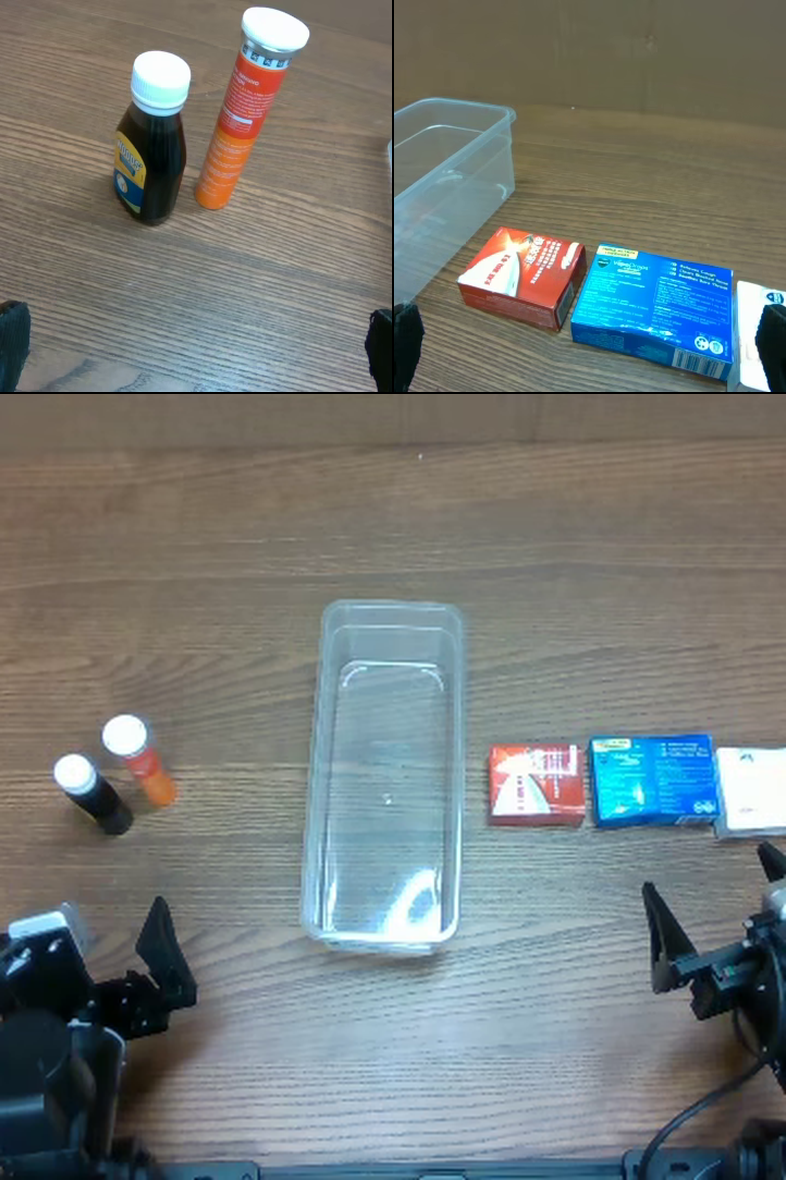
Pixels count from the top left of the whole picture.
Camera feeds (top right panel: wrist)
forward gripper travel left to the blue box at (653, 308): 12.7 centimetres
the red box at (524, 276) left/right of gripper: left
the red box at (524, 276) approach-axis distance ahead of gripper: 15.9 centimetres
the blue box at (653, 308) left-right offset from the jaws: right 4.9 centimetres
